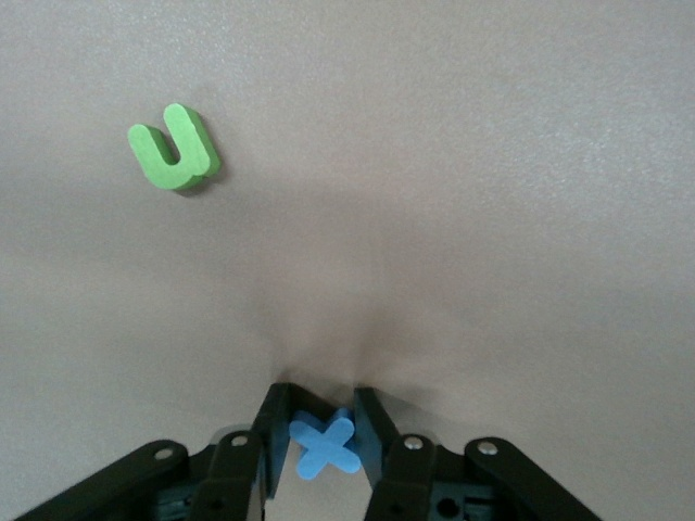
<question>Q: distance between the surface at [672, 364] and the surface at [295, 466]?</question>
<answer>138 millimeters</answer>
<question>How far off is the surface at [173, 22] from the surface at [280, 452]?</question>
<answer>146 millimeters</answer>
<question>How far away from the viewer does the surface at [332, 394] sit?</question>
<answer>154 millimeters</answer>
